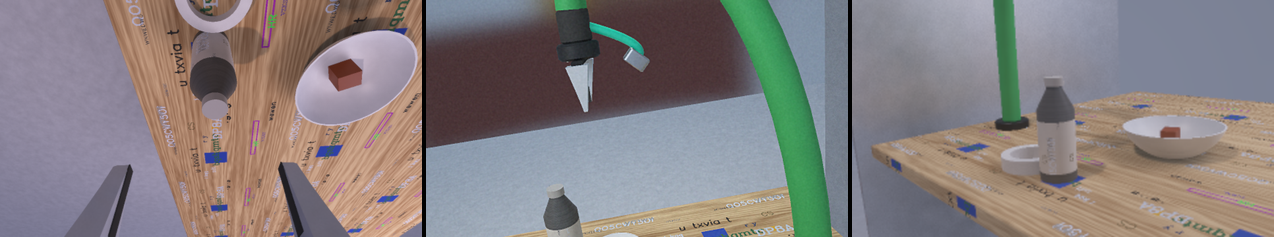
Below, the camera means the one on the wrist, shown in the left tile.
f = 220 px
tool tip to the block at x=345, y=75 along axis	10.1 in
range to the bottle at x=212, y=73 from gripper tips	7.1 in
the block at x=345, y=75 left-right offset from the jaws	9.1 in right
